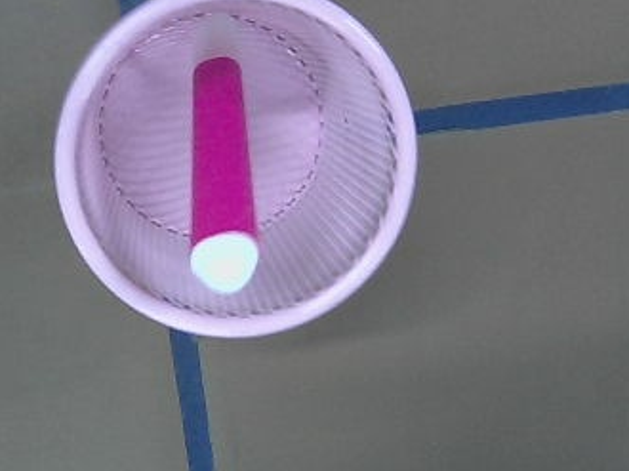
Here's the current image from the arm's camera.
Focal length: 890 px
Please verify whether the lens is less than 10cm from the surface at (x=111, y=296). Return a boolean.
false

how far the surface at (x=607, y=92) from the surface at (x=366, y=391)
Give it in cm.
They're about 14.1cm apart.

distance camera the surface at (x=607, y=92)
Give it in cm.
Roughly 33.7cm from the viewpoint.

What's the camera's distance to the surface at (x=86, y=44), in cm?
Its depth is about 30.1cm.

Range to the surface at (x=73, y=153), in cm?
21.4cm or so.

